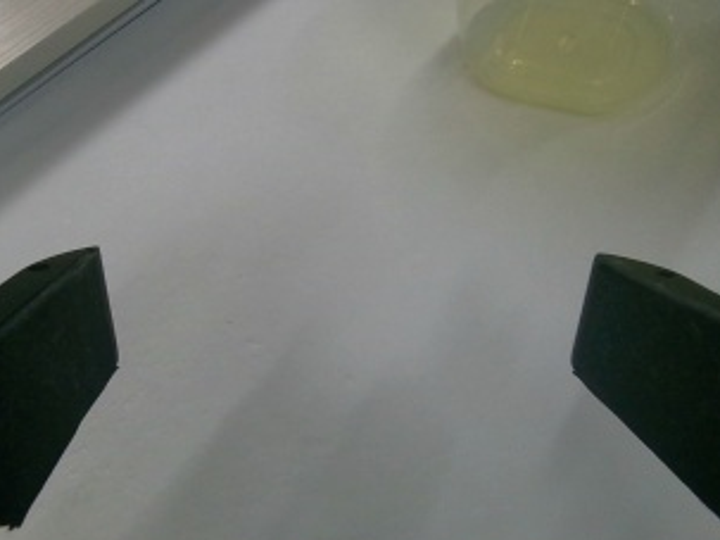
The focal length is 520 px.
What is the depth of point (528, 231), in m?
0.151
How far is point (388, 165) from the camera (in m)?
0.168
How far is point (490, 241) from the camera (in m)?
0.150
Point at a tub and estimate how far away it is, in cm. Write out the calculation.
Pixel: (566, 55)
Opposite edges: (464, 57), (680, 57)
Size in pixels = 680 - 464 = 216 px
Actual size: about 7.4 cm
Depth = focal length * actual size / size in pixels = 520 * 7.4 / 216 = 17.8 cm
